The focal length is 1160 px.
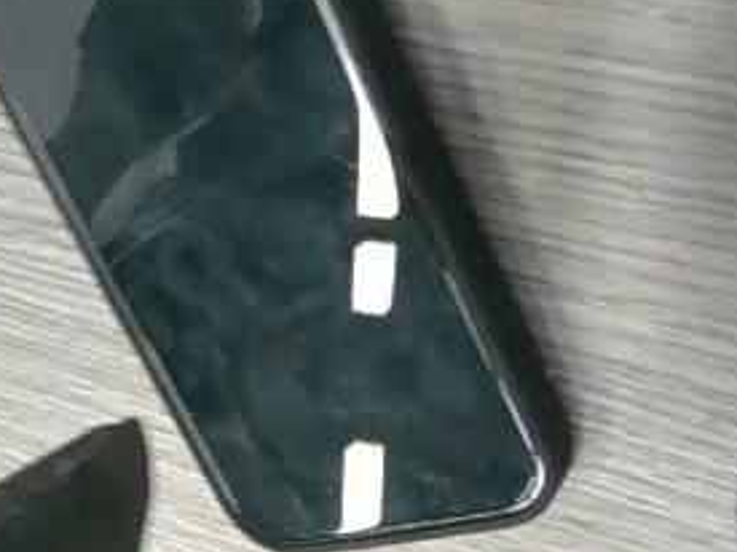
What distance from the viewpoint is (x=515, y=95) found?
0.587ft

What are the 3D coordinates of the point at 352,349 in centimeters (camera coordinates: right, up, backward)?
(-0.2, -1.3, -20.1)

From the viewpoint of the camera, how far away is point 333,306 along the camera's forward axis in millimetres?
199

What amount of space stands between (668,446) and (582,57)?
0.07m

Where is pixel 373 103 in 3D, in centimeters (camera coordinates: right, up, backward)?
(0.1, 2.6, -18.0)

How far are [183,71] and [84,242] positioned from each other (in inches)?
1.71

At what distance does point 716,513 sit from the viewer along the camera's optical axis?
0.19m

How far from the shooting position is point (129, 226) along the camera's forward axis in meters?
0.21

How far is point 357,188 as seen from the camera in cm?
18.7

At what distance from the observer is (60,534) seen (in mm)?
122

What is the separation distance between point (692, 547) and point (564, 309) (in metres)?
0.05

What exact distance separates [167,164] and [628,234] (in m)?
0.08

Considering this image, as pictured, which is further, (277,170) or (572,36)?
(277,170)

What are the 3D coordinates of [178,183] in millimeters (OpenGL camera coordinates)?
(-32, 16, -204)

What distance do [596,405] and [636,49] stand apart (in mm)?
62

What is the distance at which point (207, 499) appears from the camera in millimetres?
254

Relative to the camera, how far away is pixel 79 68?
0.663 ft

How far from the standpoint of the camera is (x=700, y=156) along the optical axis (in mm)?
168

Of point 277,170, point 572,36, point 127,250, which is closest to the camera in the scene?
point 572,36

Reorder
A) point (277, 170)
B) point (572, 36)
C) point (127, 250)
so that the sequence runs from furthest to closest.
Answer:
point (127, 250) → point (277, 170) → point (572, 36)

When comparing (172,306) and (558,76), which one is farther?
(172,306)
